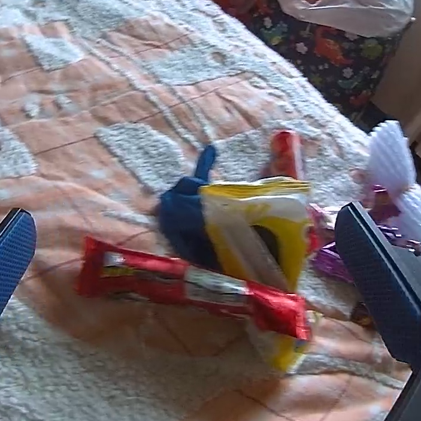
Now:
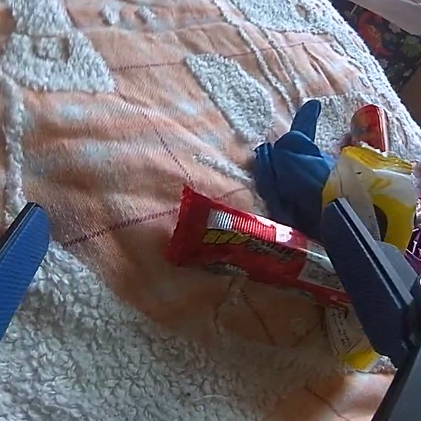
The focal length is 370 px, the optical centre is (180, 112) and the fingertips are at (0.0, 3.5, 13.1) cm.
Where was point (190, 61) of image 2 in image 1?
[100, 134]
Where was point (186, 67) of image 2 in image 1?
[97, 139]
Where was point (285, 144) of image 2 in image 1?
[180, 189]
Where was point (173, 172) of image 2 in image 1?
[82, 228]
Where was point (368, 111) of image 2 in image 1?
[280, 138]
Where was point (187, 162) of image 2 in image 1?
[94, 218]
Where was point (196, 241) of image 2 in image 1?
[99, 277]
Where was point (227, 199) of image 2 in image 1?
[129, 242]
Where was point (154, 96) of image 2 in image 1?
[68, 170]
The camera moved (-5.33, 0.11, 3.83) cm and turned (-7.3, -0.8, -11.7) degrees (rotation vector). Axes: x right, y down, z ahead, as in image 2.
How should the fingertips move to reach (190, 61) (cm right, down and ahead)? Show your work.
Match in image 1: (100, 134)
Lens distortion: small
Corrected for the turn = (100, 134) rotated by (7.3, 0.8, 11.7) degrees = (107, 71)
Disparity in x = 107 - 190 = -83 px
Pixels from centre = 107 - 180 = -73 px
Depth = (focal length · move right - pixels from centre · move ahead) / disparity = (370 · (-5.33) - (-73) · 3.83) / (-83) = (-1972.1 - (-279.59)) / (-83) = -1692.51 / (-83) = 20.4 cm
Right of the camera = (x - centre x) · depth / focal length = (190 - 180) · 20.4 / 370 = 0.6 cm
Down from the camera = (y - centre y) · depth / focal length = (61 - 112) · 20.4 / 370 = -2.8 cm
Offset = (right, down, depth) - fingertips = (0.6, -2.8, 20.4) - (0.0, 3.5, 13.1) = (0.6, -6.3, 7.3) cm
Between the fingers? no
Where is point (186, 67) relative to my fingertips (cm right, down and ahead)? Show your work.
Match in image 1: (97, 139)
Lens distortion: small
Corrected for the turn = (97, 139) rotated by (7.3, 0.8, 11.7) degrees = (103, 75)
Disparity in x = 103 - 186 = -83 px
Pixels from centre = 103 - 180 = -77 px
Depth = (focal length · move right - pixels from centre · move ahead) / disparity = (370 · (-5.33) - (-77) · 3.83) / (-83) = (-1972.1 - (-294.91)) / (-83) = -1677.19 / (-83) = 20.2 cm
Right of the camera = (x - centre x) · depth / focal length = (186 - 180) · 20.2 / 370 = 0.3 cm
Down from the camera = (y - centre y) · depth / focal length = (67 - 112) · 20.2 / 370 = -2.5 cm
Offset = (right, down, depth) - fingertips = (0.3, -2.5, 20.2) - (0.0, 3.5, 13.1) = (0.3, -6.0, 7.1) cm
Between the fingers? no
